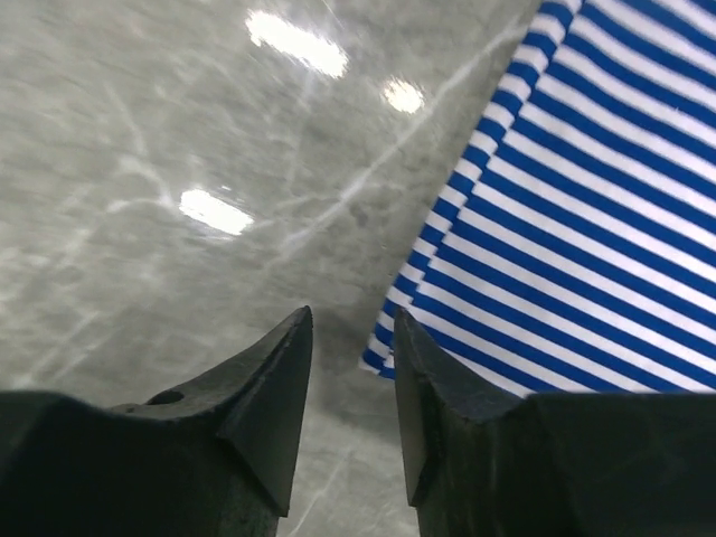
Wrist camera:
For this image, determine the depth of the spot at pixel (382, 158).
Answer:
15.2 centimetres
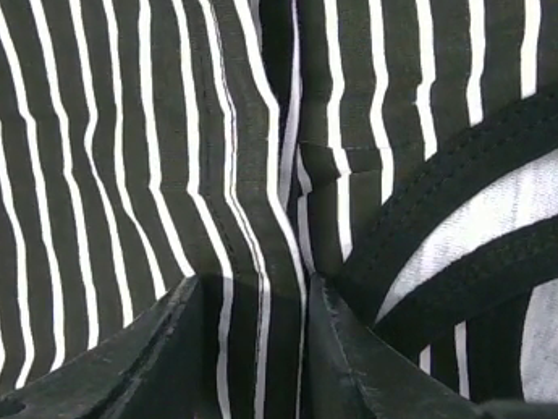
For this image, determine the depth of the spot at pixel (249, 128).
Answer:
13.3 centimetres
